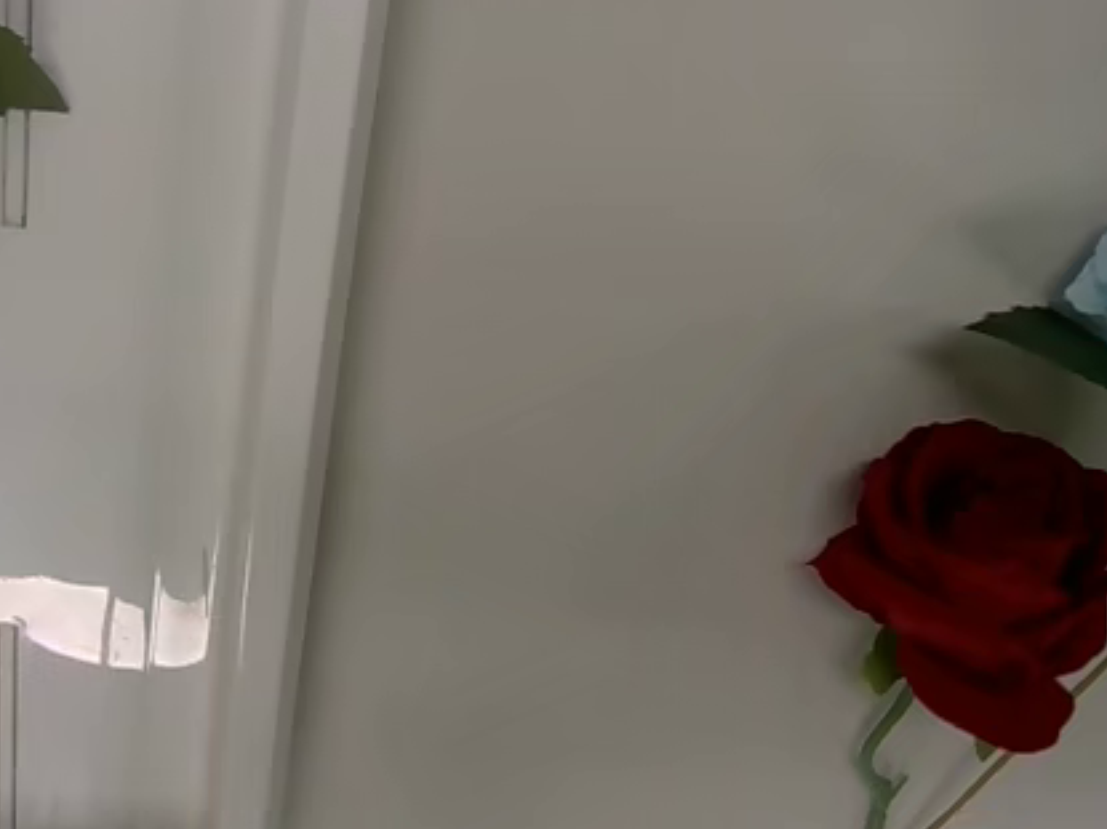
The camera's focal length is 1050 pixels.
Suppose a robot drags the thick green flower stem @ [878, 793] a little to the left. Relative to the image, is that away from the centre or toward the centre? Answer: toward the centre
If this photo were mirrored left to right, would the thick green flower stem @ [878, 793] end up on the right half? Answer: no
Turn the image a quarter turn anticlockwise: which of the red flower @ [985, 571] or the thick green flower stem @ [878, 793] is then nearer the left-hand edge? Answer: the red flower
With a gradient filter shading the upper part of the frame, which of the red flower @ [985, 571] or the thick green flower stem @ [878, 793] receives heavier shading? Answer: the red flower
